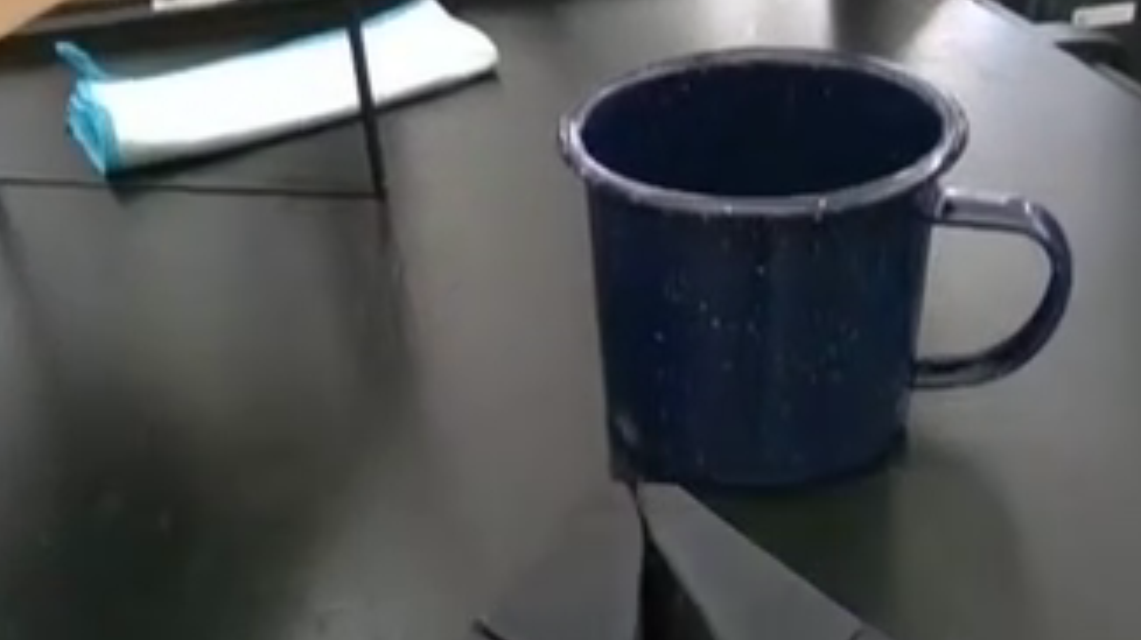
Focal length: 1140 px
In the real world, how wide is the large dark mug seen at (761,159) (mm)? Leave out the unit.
113
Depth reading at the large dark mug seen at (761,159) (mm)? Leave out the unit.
329
